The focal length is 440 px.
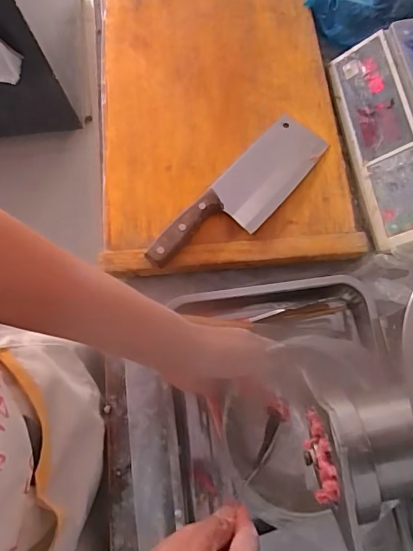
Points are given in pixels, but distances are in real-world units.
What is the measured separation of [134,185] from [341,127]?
34.5 cm

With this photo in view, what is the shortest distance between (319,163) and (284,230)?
0.398ft

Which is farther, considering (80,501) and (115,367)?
(115,367)

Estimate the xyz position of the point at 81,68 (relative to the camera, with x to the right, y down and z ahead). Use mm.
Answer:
(-529, -879, 1787)

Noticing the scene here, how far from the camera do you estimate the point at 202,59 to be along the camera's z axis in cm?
68.3

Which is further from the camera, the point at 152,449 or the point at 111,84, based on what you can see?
the point at 111,84

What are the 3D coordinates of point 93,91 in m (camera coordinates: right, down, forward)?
(-0.486, -0.795, 1.828)

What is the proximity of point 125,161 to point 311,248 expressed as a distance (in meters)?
0.294

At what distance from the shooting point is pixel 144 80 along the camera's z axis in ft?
2.209

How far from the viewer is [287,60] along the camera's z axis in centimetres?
68.2

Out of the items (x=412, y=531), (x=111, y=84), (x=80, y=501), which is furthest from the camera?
(x=111, y=84)

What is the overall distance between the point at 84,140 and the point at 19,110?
0.960ft

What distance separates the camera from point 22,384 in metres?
0.432

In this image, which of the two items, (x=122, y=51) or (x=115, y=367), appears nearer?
(x=115, y=367)

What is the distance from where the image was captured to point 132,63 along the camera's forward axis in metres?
0.682

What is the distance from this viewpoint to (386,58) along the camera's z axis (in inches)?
24.55

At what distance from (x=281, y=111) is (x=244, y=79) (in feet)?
0.283

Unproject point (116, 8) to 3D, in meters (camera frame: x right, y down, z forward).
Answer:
(-0.156, -0.460, 0.709)

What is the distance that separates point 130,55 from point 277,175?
1.055 ft

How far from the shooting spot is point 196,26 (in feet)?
2.297

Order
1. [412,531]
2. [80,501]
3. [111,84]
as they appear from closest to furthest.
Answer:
[80,501]
[412,531]
[111,84]

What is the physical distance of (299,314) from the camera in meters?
0.604

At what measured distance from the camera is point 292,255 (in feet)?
1.983
